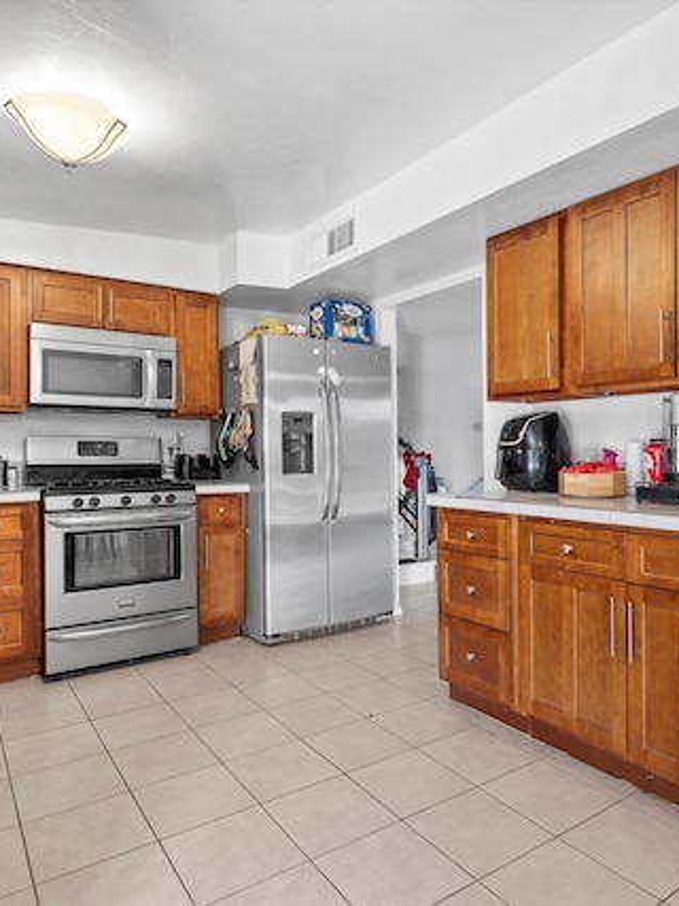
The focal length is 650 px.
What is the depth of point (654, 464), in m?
2.71
